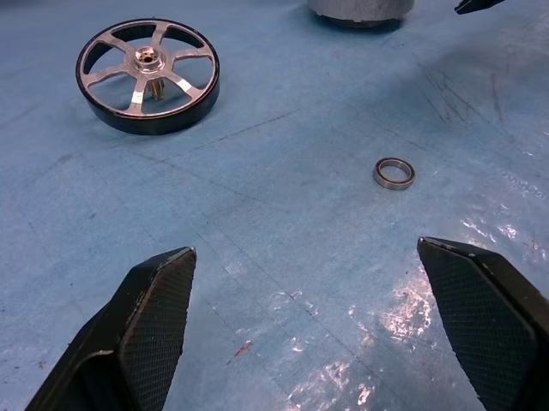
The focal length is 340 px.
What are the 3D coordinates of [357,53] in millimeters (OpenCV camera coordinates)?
(63, -121, 259)

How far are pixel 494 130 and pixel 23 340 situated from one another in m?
0.257

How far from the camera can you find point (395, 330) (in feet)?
0.413

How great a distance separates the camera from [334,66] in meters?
0.247

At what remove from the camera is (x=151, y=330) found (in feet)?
0.239

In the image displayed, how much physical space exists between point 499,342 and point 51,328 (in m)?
0.147

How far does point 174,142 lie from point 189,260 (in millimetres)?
116

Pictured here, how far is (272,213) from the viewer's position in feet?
0.532

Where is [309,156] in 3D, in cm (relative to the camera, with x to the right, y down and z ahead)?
(1.9, -2.9, 18.7)

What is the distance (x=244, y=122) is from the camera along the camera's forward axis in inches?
8.17

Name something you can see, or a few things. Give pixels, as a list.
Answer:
- small ring [393, 172]

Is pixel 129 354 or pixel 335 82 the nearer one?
pixel 129 354

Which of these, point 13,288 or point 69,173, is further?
point 69,173

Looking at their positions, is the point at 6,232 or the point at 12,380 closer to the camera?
the point at 12,380

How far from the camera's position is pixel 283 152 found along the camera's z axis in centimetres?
18.9

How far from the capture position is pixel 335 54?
0.258 metres

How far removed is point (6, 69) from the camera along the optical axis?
0.261 meters

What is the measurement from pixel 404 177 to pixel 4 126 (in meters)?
0.246
